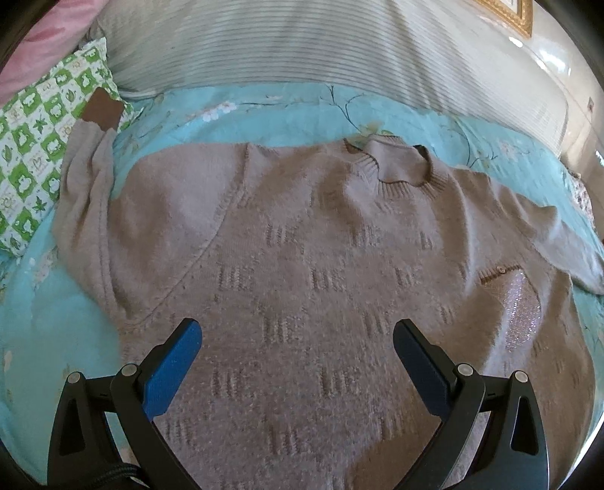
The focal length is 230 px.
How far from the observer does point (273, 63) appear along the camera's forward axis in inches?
11.86

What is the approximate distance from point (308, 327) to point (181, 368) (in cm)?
8.6

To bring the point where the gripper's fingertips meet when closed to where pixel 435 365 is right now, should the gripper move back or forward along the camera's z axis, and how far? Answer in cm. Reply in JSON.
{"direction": "back", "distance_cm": 6.3}

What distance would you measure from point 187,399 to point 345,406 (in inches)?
3.90

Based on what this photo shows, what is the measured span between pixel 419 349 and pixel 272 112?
0.307 meters

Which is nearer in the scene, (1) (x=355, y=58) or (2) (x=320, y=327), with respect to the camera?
(2) (x=320, y=327)

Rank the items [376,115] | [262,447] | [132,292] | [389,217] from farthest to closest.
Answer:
[376,115], [389,217], [132,292], [262,447]

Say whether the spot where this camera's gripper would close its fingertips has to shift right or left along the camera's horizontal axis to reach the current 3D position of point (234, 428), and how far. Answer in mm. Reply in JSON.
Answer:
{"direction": "left", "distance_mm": 38}

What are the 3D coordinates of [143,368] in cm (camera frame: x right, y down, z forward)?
(-5.6, 4.2, 6.3)

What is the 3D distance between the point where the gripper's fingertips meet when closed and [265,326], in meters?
0.028

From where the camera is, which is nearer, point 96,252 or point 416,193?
point 96,252

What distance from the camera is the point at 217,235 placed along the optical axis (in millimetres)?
173

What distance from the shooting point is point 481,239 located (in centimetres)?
20.3

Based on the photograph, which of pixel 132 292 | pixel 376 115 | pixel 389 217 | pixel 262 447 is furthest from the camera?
pixel 376 115

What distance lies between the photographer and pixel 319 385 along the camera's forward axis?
127 mm

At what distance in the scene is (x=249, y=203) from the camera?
7.49 inches

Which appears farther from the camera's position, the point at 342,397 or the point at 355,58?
the point at 355,58

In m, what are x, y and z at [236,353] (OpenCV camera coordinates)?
(-0.039, 0.063, 0.134)

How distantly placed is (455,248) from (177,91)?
1.595 ft

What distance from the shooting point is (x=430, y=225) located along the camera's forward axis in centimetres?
20.6

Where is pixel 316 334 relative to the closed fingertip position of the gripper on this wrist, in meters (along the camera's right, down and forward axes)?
(0.012, 0.018, 0.014)

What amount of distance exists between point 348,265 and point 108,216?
22.9cm

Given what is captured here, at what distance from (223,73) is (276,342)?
0.436m

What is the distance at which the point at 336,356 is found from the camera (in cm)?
13.8

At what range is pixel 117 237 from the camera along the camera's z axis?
16.4 centimetres

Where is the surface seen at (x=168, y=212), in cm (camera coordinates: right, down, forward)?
(-10.3, -3.3, 16.4)

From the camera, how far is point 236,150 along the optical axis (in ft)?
0.680
